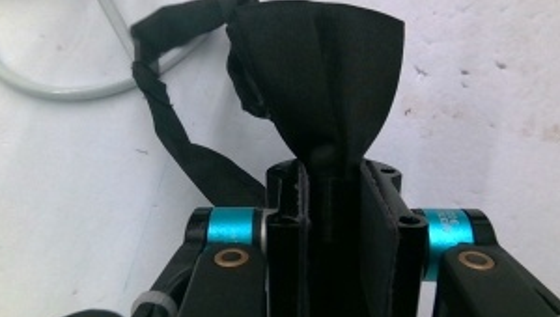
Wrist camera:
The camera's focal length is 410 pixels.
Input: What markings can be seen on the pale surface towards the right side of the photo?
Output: Small dark scuffs and specks
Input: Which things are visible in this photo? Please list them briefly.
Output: Black bow tie, gripper, pale cable, white surface
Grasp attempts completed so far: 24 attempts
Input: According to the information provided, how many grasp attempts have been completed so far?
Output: So far, 24 grasp attempts have been completed.
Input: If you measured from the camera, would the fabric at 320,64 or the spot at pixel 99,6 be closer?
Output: fabric at 320,64
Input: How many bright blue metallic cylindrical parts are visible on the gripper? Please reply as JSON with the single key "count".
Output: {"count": 2}
